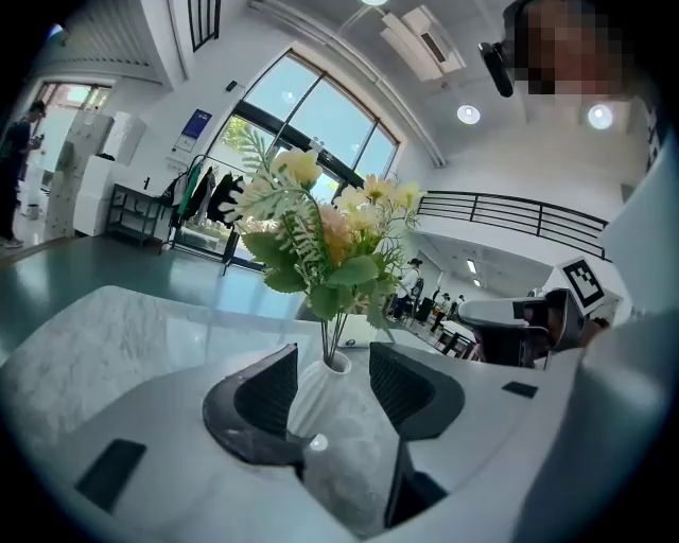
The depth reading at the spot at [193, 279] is 1.6 m.
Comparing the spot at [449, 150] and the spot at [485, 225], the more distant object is the spot at [449, 150].
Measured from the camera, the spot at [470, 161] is 3.3 m away.
